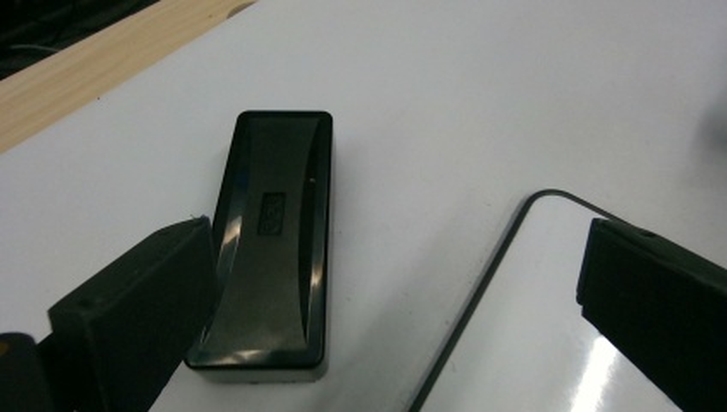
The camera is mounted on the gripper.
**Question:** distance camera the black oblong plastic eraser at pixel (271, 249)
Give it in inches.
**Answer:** 6.0 inches

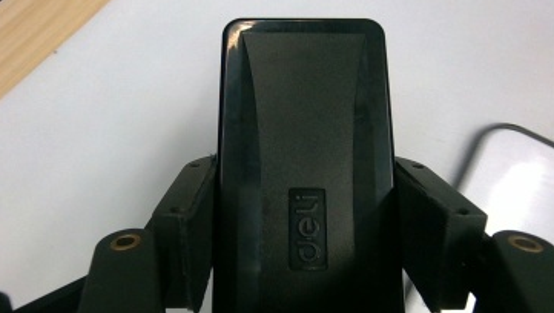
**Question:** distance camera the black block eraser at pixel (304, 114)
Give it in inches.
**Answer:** 3.3 inches

